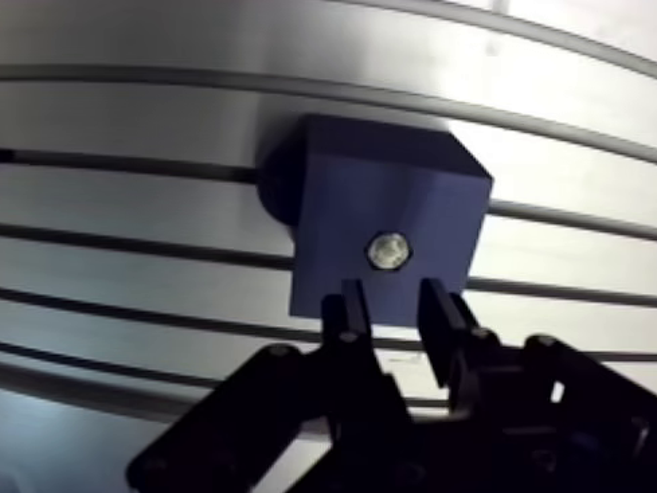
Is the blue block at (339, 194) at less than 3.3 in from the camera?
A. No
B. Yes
A.
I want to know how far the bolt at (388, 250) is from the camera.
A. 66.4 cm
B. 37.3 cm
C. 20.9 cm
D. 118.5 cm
C.
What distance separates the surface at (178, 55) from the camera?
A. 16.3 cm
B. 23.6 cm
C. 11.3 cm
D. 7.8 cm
B.
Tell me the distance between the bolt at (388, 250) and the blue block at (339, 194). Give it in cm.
3.2 cm
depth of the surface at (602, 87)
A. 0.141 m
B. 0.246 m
B.
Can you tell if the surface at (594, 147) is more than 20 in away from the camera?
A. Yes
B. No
B.
